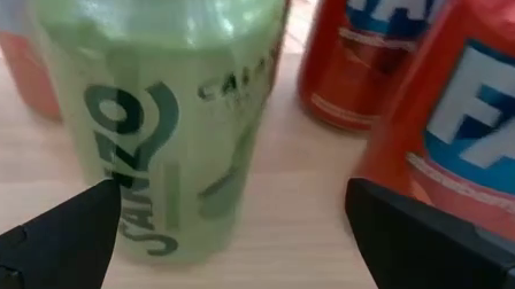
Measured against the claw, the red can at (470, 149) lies right.
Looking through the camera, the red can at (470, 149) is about 10.3 cm away.
